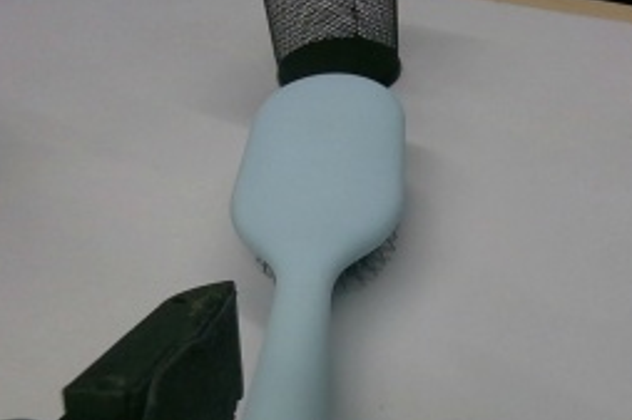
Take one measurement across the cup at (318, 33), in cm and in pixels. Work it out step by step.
True size ≈ 7.4 cm
Edges: (272, 33), (396, 33)
Apparent size = 396 - 272 = 124 px
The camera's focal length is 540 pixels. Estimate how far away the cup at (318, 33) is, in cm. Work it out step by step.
Distance = focal length · true size / apparent size = 540 · 7.4 / 124 = 32.2 cm
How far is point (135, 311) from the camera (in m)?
0.22
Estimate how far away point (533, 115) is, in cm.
31.3
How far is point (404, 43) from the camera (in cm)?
39.1
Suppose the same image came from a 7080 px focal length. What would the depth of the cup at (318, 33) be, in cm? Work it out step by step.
Distance = focal length · true size / apparent size = 7080 · 7.4 / 124 = 422.5 cm
